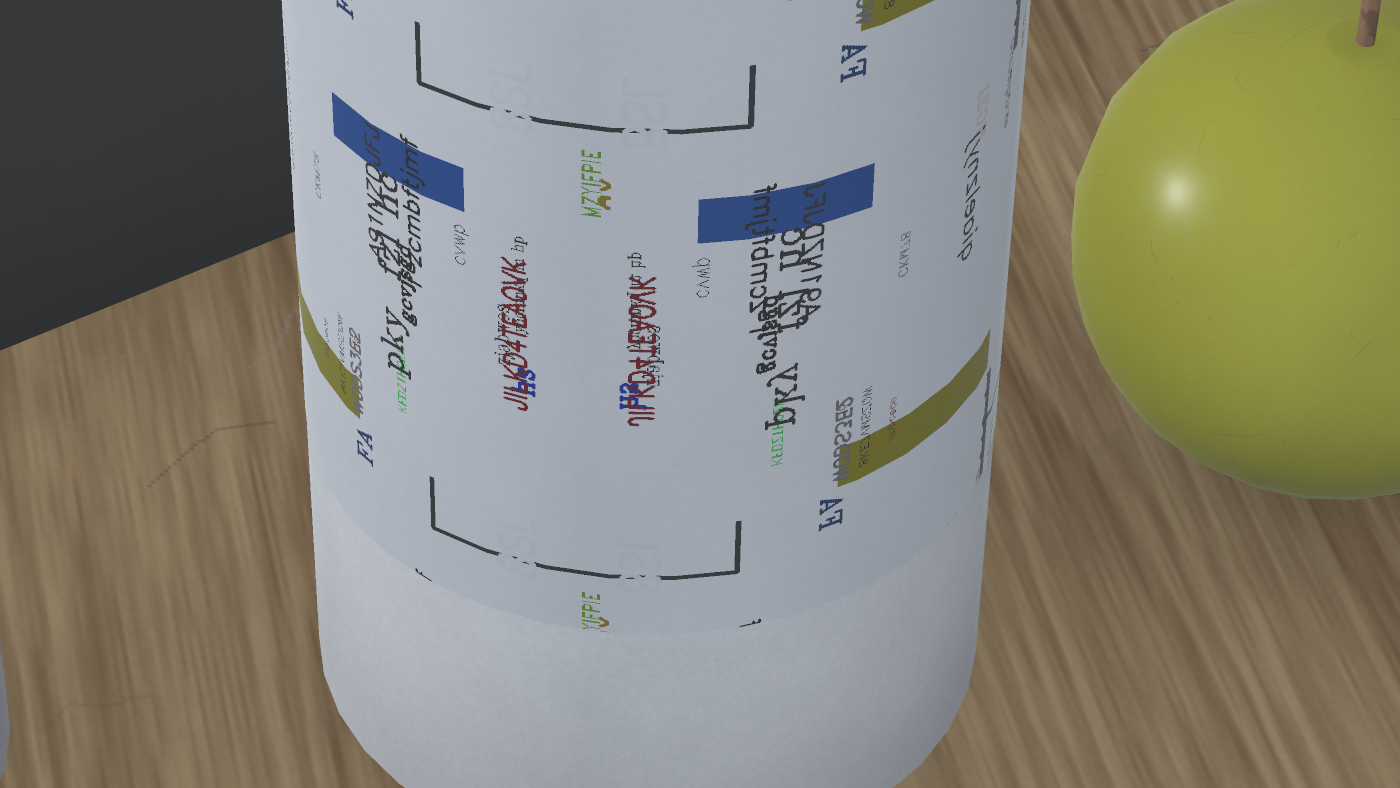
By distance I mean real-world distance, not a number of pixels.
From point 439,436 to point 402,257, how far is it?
0.025m

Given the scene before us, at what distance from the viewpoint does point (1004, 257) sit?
0.507 metres

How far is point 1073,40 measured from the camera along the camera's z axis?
0.667 meters

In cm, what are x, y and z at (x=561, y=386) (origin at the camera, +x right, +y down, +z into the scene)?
(-1.6, -0.1, 48.0)

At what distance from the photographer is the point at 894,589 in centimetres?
51.5

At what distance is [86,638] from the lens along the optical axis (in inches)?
21.99

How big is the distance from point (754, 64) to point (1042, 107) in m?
0.208

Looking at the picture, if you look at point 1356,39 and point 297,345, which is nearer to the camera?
point 1356,39

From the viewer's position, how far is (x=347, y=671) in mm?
539

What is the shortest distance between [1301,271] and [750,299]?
0.327 ft

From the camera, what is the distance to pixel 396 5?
17.96 inches

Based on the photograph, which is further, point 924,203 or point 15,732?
point 15,732

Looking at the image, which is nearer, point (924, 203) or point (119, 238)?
point (924, 203)

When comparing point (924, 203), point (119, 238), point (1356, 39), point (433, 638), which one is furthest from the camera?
point (119, 238)

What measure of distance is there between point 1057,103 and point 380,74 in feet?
0.689

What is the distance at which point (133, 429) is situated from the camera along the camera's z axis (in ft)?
1.939

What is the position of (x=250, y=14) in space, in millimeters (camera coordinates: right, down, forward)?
(-64, -54, 597)

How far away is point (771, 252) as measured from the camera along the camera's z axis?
0.468 m

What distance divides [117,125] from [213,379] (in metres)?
0.039

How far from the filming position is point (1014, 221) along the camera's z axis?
631mm

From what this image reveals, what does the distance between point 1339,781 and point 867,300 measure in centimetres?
10.8

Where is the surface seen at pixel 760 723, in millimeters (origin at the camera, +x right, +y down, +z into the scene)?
(7, 41, 516)

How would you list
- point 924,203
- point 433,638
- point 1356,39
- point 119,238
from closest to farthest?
point 924,203, point 433,638, point 1356,39, point 119,238
